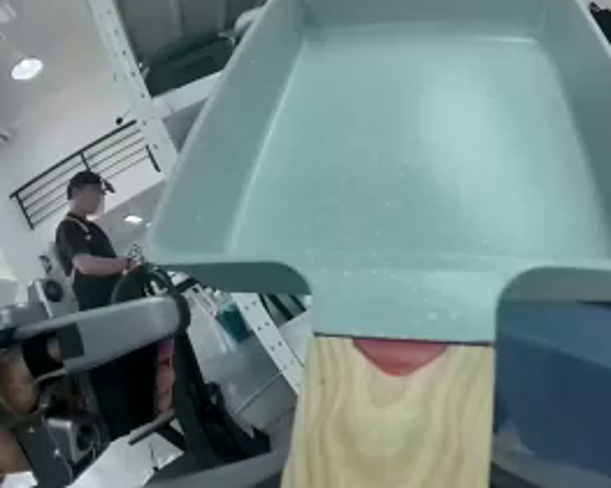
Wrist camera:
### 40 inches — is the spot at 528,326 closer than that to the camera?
Yes.

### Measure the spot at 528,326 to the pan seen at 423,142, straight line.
25.9 inches.

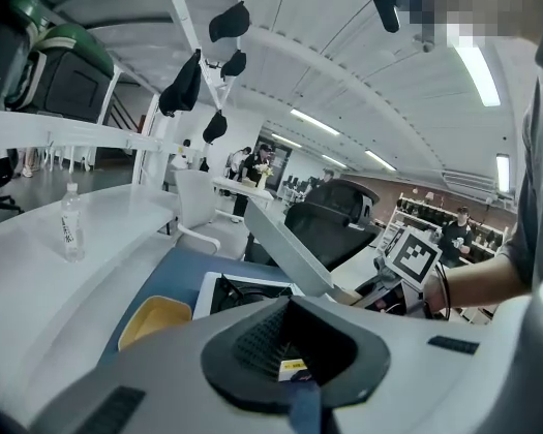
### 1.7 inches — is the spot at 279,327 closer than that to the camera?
No.

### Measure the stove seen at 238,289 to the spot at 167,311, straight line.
7.5 inches.

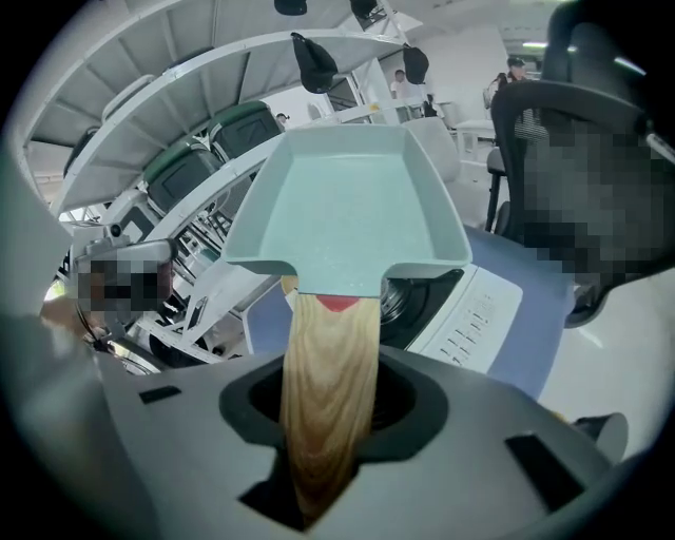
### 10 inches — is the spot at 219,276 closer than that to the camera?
No.

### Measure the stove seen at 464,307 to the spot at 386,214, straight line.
6.3 inches.

